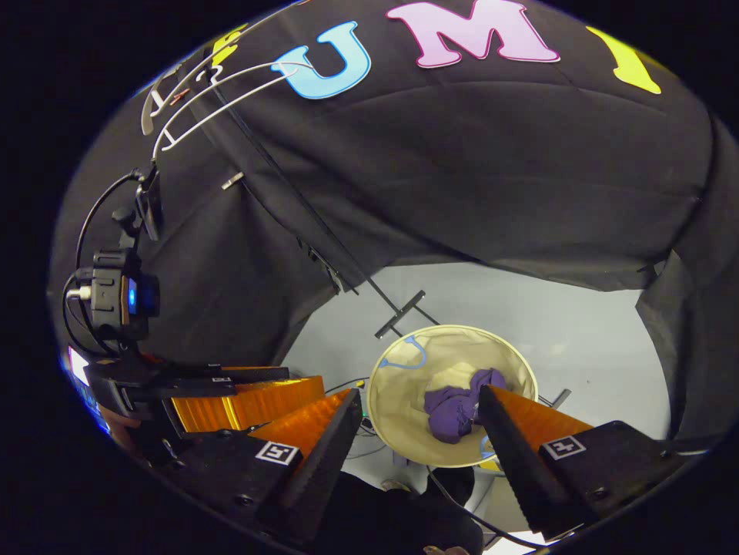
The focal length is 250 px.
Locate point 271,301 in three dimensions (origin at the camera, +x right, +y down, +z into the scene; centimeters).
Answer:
(-48.9, 12.6, 114.5)

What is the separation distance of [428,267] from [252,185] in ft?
2.623

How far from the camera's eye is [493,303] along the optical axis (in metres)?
0.806

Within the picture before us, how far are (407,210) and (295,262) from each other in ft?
2.035

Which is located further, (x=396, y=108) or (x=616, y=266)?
(x=616, y=266)

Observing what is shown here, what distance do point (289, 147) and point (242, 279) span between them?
63.3cm

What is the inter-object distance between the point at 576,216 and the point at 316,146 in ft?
2.704

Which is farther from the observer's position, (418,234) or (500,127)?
(418,234)

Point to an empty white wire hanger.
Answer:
[229, 85]

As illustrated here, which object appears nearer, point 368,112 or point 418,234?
point 368,112

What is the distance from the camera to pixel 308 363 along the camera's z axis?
42.83 inches

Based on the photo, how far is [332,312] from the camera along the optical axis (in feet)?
3.781

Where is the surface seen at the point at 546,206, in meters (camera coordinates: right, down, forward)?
(0.501, -0.245, 0.552)

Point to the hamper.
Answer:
(405, 385)

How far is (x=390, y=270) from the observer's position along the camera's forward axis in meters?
1.086

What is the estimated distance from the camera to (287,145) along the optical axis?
64.5 centimetres

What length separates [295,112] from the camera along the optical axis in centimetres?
55.3

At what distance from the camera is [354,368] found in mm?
935

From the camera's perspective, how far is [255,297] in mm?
1064
